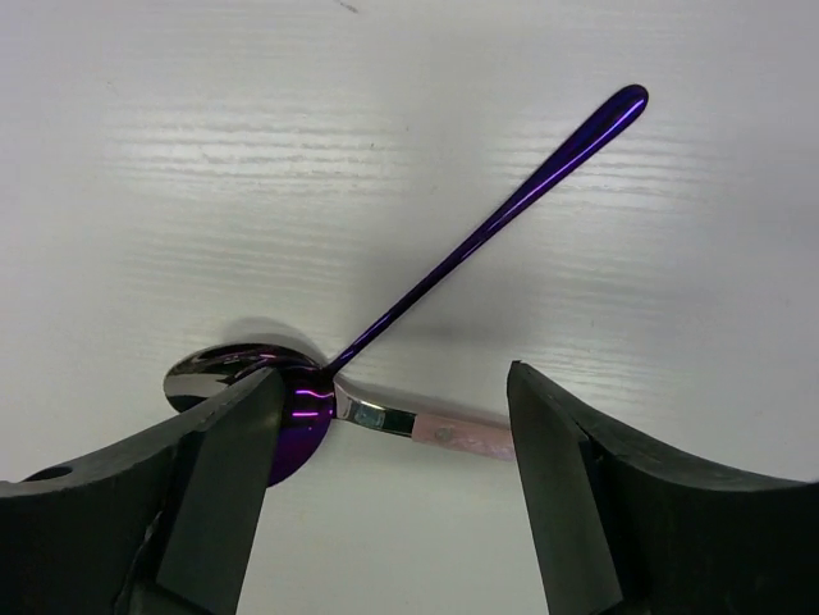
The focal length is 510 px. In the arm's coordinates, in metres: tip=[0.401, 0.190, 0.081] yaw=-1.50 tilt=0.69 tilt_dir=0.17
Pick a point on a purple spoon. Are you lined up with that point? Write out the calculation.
Purple spoon: pixel (316, 400)
Where the gripper would land if lowered vertically: (411, 333)
Gap right in the image ≈ -0.037 m
Gap up in the image ≈ -0.025 m
Image right, in the arm's axes = (cos(yaw), sin(yaw)) = (cos(-1.50), sin(-1.50)) = (0.071, -0.997)
Image up, in the arm's axes = (-sin(yaw), cos(yaw)) = (0.997, 0.071)
Move = gap right × image right + gap up × image up = -0.037 × (0.071, -0.997) + (-0.025) × (0.997, 0.071) = (-0.028, 0.035) m
New position = tip + move = (0.401, 0.190) + (-0.028, 0.035) = (0.373, 0.225) m
Distance to move = √((-0.028)² + 0.035²) = 0.045 m
Lined up (within 0.02 m)? 0.045 ≥ 0.02, so no
